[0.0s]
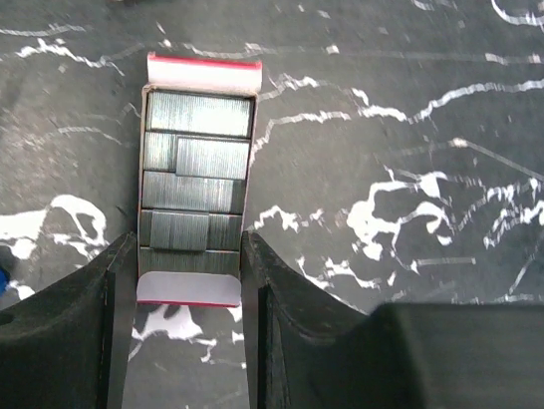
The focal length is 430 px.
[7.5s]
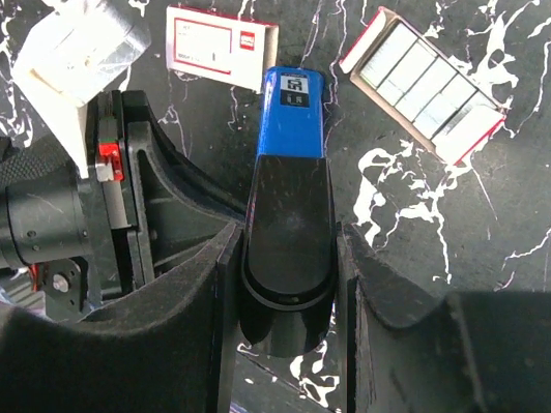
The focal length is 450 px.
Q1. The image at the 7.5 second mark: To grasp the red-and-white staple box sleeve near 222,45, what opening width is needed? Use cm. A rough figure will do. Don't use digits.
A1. four centimetres

